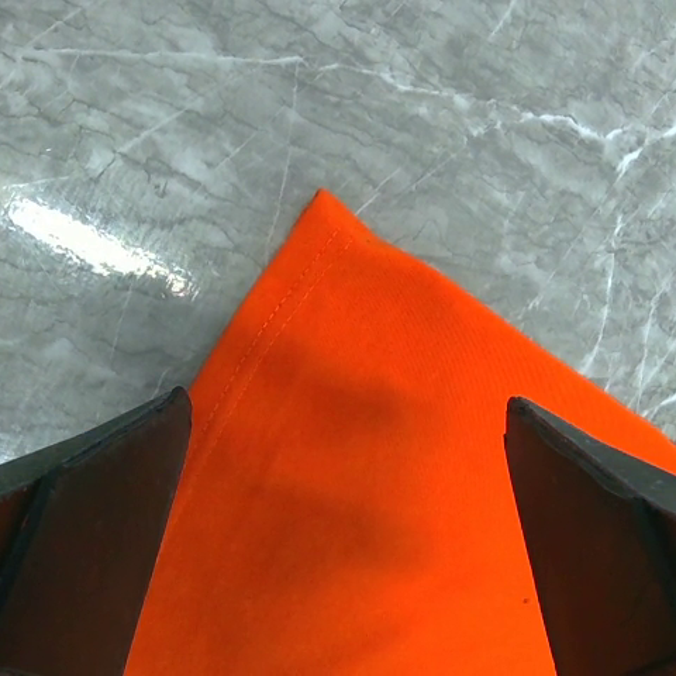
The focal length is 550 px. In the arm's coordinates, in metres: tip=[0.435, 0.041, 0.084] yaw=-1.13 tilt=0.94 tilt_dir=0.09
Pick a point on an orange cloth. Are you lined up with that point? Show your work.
Orange cloth: pixel (345, 535)
Spot straight below the gripper: (279, 384)
Gap right in the image ≈ 0.029 m
Gap up in the image ≈ -0.063 m
Image right, in the arm's axes = (cos(yaw), sin(yaw)) = (cos(-1.13), sin(-1.13)) = (0.427, -0.904)
Image up, in the arm's axes = (-sin(yaw), cos(yaw)) = (0.904, 0.427)
Move = gap right × image right + gap up × image up = 0.029 × (0.427, -0.904) + (-0.063) × (0.904, 0.427) = (-0.045, -0.053) m
Goal = tip + move = (0.435, 0.041) + (-0.045, -0.053) = (0.390, -0.012) m
Distance to move = √((-0.045)² + (-0.053)²) = 0.070 m
Lined up (within 0.02 m)? 0.070 ≥ 0.02, so no
